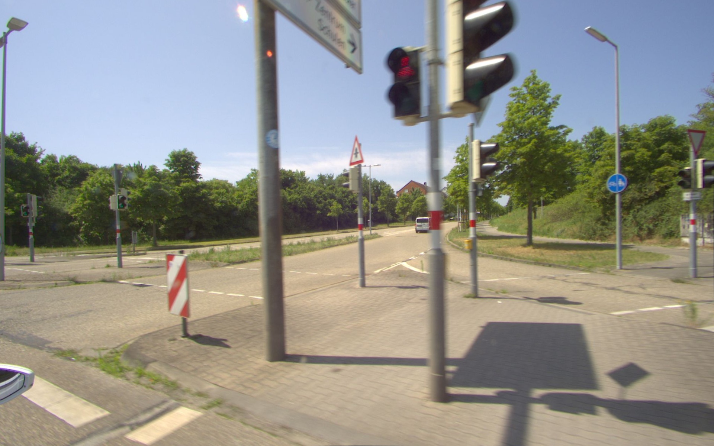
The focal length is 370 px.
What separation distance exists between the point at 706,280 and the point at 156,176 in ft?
116

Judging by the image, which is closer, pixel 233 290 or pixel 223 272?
pixel 233 290

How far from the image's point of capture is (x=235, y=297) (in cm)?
805

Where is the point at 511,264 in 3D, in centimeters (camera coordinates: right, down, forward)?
(637, 136, 1504)

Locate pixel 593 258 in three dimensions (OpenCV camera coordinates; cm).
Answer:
(999, 118, 1545)

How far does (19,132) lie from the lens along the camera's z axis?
37.5 m

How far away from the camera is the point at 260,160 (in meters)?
4.06

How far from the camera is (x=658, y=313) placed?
637cm

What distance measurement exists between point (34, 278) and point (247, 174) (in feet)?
163

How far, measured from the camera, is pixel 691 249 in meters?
16.8

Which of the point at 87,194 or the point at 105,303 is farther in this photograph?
the point at 87,194

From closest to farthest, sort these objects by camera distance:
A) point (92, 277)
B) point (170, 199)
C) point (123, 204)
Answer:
point (92, 277)
point (123, 204)
point (170, 199)

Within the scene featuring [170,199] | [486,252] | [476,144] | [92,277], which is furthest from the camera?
[170,199]

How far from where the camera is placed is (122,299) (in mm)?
7994

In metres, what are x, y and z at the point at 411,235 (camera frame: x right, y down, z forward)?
(5.84, 0.62, 39.31)

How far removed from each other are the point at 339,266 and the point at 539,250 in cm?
1051

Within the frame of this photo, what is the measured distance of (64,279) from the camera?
10712 mm

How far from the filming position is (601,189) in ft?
78.6

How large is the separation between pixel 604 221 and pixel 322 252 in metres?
17.5

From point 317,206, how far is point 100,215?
34.5 m

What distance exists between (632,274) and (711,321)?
6376 mm

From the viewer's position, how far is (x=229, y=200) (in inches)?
1944

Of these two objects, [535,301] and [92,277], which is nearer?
[535,301]
